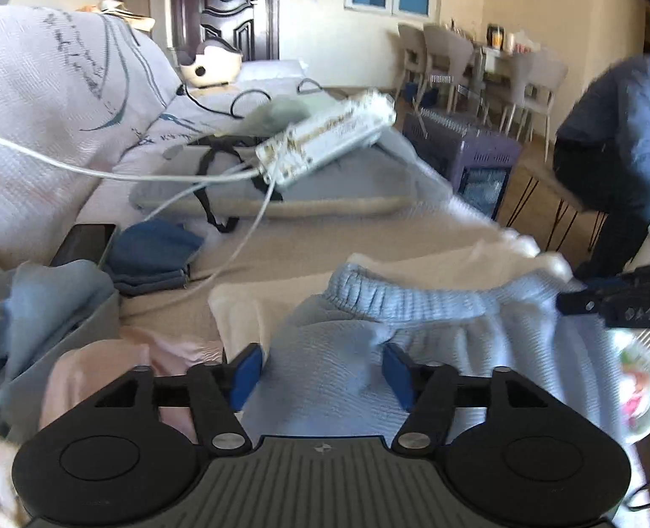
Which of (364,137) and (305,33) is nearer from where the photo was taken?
(364,137)

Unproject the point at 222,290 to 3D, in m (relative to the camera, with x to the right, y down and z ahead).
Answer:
(-0.083, 0.021, 0.245)

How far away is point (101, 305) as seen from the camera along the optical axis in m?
0.196

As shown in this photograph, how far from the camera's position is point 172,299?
0.880 ft

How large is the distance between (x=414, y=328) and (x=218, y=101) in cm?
94.4

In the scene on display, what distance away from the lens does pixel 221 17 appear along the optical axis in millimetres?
2208

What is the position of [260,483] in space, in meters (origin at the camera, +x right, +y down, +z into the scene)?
(-0.012, 0.040, 0.047)

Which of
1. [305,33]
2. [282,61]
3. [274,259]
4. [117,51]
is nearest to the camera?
[274,259]

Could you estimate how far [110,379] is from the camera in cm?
13.1

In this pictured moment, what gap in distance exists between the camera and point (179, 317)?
0.824 feet

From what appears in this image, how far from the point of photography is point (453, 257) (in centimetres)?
26.4

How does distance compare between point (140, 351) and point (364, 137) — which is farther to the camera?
point (364, 137)

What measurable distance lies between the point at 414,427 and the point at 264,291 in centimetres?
18.9

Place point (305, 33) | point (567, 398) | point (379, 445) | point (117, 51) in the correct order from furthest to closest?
1. point (305, 33)
2. point (117, 51)
3. point (567, 398)
4. point (379, 445)

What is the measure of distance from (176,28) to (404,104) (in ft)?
7.416

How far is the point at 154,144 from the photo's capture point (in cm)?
55.3

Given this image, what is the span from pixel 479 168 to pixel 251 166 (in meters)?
0.585

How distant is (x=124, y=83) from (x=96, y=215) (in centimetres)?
50.7

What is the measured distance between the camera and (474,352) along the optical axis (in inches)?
5.92

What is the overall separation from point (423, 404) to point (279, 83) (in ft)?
4.264

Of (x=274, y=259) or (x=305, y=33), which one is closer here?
(x=274, y=259)

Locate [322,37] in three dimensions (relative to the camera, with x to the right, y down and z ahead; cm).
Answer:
(-1.3, -218.1, 246.9)

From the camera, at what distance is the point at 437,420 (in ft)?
0.216
